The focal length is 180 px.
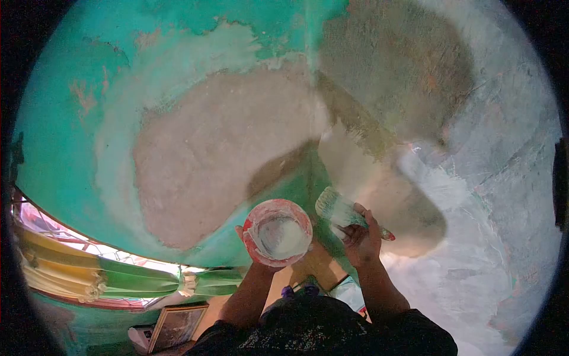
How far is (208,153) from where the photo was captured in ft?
1.335

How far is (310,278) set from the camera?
5.307 ft

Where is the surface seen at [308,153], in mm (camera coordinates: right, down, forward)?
(79, -126, 719)

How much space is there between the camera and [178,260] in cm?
67.4

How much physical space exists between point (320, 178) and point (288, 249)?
50.7 centimetres

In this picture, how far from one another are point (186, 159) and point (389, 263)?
0.867m

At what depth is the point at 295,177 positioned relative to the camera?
835 mm

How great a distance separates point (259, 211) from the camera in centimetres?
40.8

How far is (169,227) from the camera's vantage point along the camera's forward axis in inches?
18.92

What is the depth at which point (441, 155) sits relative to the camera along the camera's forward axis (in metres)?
0.252

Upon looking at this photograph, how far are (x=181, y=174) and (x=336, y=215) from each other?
0.363m

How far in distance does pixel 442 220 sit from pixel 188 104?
0.608 m

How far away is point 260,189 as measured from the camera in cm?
71.5

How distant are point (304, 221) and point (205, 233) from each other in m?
0.457

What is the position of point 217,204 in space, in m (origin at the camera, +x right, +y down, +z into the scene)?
(-0.241, 0.066, 0.577)

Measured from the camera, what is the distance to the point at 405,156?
34.0 centimetres

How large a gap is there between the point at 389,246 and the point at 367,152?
436mm

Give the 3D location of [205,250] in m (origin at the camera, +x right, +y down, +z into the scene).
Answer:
(-0.387, 0.304, 0.749)
